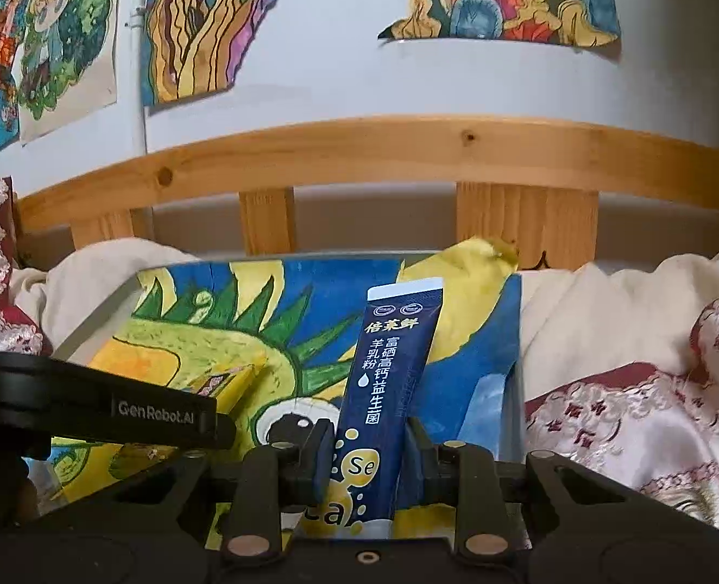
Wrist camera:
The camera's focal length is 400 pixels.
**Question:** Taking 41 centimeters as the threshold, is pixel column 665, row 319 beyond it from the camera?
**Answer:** nope

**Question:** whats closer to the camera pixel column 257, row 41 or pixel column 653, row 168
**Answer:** pixel column 653, row 168

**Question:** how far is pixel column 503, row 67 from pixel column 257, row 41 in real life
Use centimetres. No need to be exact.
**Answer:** about 25 centimeters

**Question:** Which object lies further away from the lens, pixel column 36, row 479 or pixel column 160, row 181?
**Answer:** pixel column 160, row 181

